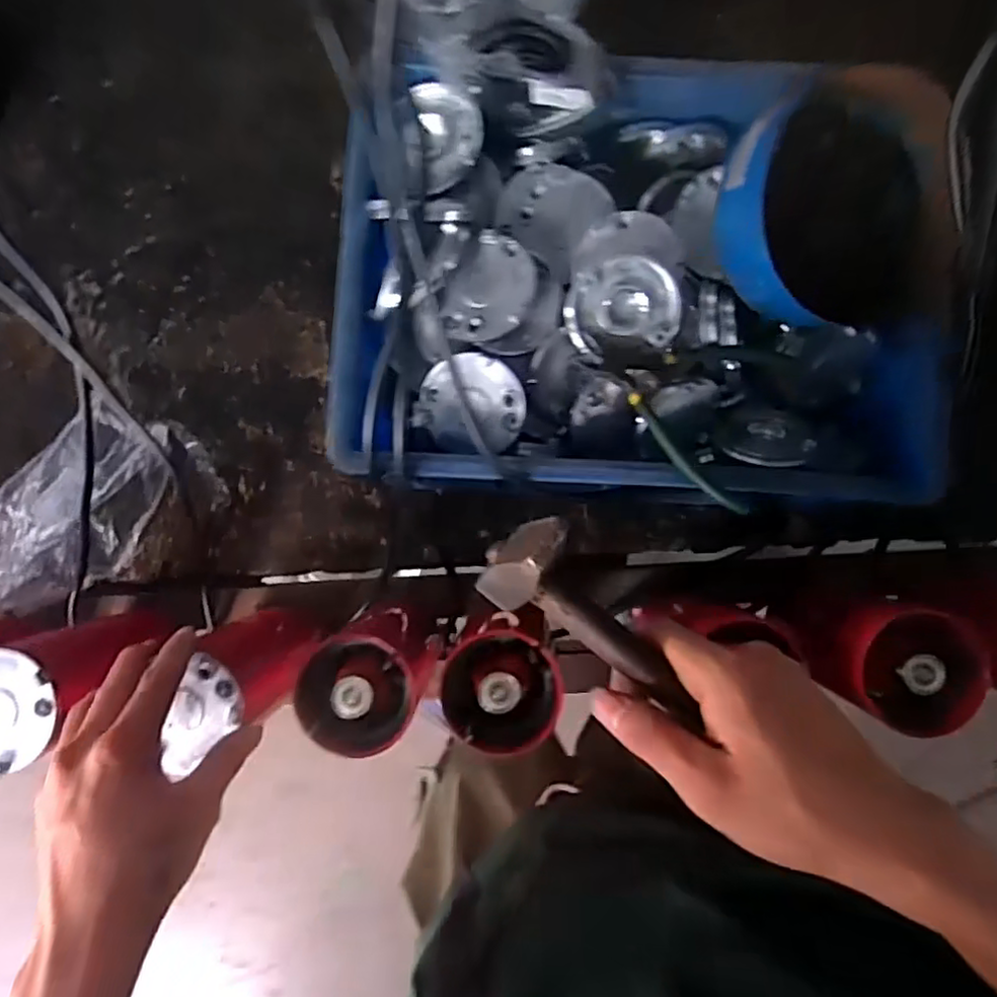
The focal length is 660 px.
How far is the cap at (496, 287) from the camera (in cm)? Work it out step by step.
Edges: (519, 243), (453, 340)
Physical span ≈ 8.2 cm
Span in pixels = √((519 - 453)² + (340 - 243)²) = 117 px
Distance = focal length × physical span / span in pixels = 660 × 8.2 / 117 = 46.3 cm
